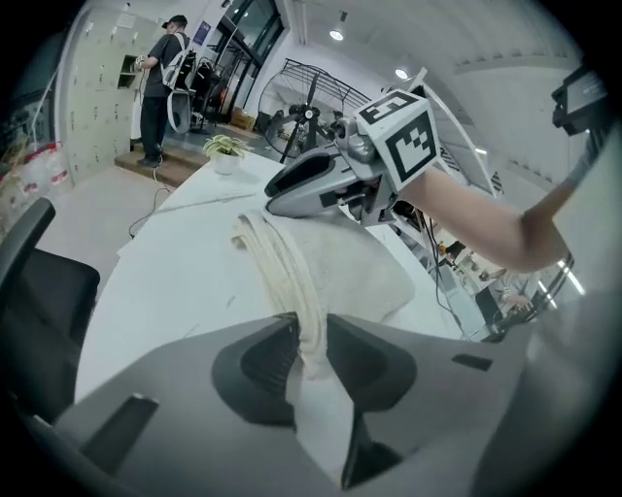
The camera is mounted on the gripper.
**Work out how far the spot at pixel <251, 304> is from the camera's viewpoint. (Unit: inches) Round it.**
5 in

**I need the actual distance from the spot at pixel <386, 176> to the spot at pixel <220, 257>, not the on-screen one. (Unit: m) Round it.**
0.18 m

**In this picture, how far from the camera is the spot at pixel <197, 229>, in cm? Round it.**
14 cm

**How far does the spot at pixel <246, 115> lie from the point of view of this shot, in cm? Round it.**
361 cm

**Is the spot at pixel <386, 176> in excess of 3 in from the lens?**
Yes

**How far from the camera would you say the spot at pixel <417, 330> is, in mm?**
194 mm

